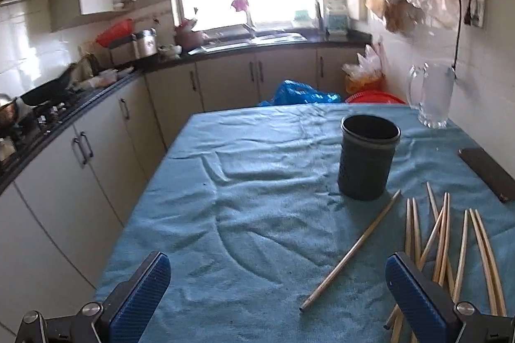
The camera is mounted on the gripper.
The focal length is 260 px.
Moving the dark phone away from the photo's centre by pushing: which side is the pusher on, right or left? left
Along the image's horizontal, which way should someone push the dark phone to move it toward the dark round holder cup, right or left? left
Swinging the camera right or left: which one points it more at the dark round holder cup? right
